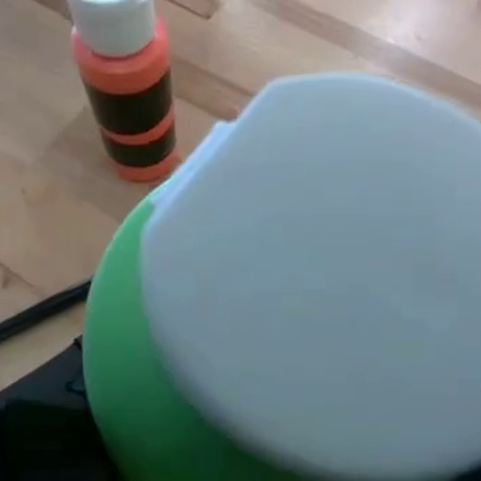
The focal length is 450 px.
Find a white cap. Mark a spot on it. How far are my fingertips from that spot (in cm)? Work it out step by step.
Where the fingertips would meet: at (256, 306), depth ≈ 10.9 cm
White cap: at (112, 8), depth ≈ 13.4 cm
Forward = object depth - fingertip depth = 13.4 - 10.9 = 2.5 cm
Right of the fingertips ≈ -4.1 cm
Down from the fingertips ≈ -8.5 cm
Straight-line distance = √(forward² + right² + down²) = √(2.5² + (-4.1)² + (-8.5)²) = 9.8 cm
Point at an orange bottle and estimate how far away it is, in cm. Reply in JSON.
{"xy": [119, 35], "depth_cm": 14.3}
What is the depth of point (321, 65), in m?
0.25
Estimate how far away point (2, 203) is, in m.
0.21
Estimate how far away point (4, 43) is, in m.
0.25
